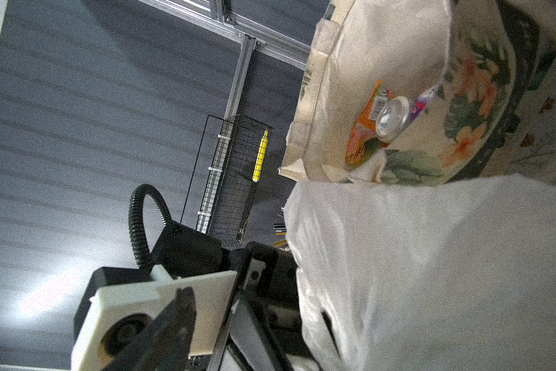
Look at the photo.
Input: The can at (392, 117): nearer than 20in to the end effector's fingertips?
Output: yep
